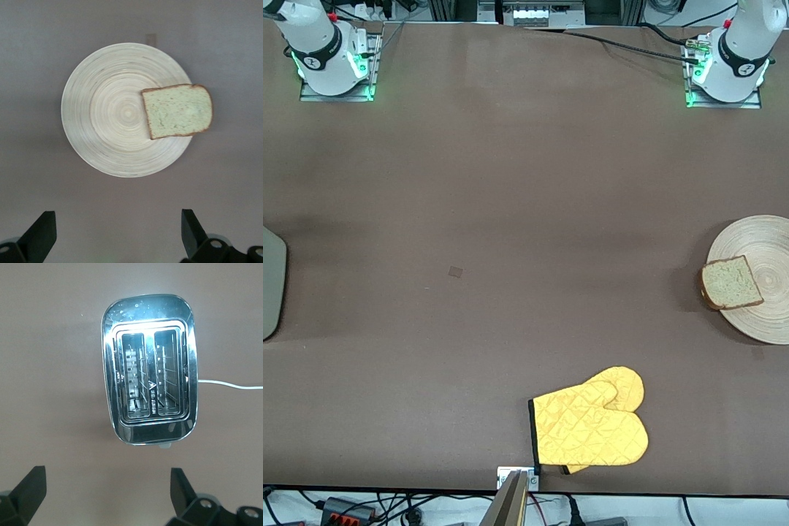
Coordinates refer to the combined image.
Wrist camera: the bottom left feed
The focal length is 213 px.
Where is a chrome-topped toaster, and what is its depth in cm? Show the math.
Position in the image: (150, 368)
Edges: (146, 295), (153, 444)
Size in pixels = √((153 − 146)² + (444 − 295)²) = 149 px
Real size ≈ 24.7 cm
Depth = focal length × real size ÷ size in pixels = 213 × 24.7 ÷ 149 = 35.3 cm
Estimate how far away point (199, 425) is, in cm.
55.8
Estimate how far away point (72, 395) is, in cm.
53.7
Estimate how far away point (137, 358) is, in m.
0.406
